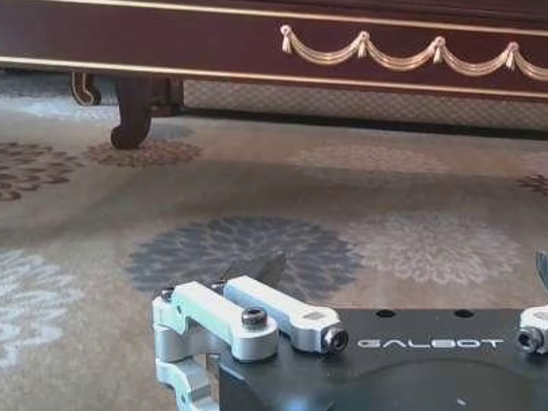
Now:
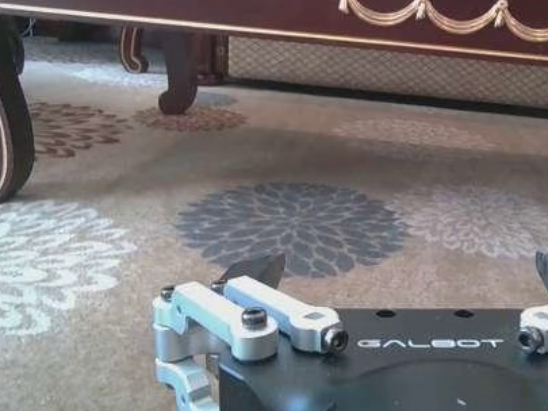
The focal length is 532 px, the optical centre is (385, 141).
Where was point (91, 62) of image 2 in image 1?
[41, 96]
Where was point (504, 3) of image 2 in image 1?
[441, 40]
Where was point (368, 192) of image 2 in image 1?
[323, 223]
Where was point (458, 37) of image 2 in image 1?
[399, 73]
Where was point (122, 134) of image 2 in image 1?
[72, 173]
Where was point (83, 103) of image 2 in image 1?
[31, 141]
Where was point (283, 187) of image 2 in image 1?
[237, 222]
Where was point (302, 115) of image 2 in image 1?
[259, 144]
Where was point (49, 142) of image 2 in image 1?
out of view
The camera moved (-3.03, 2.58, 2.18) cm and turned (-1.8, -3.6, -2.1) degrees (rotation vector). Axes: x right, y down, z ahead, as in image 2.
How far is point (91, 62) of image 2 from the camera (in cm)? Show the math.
Match in image 1: (41, 96)
Lens distortion: small
With the camera's turn undone = (41, 96) rotated by (1.8, 3.6, 2.1) degrees = (88, 70)
Parallax in y = 70 − 62 = 8 px, too small to triangulate
Estimated depth ≈ 220.3 cm
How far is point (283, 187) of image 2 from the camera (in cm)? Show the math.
Match in image 1: (237, 222)
Lens distortion: small
With the camera's turn undone = (237, 222) rotated by (1.8, 3.6, 2.1) degrees = (270, 199)
Parallax in x = 270 − 283 = -13 px
Pixels from centre = 270 − 385 = -115 px
Depth = (focal length × move right − pixels from centre × move ahead) ÷ parallax = (532 × (-3.03) − (-115) × 2.18) ÷ (-13) = (-1611.96 − (-250.7)) ÷ (-13) = -1361.26 ÷ (-13) = 104.7 cm
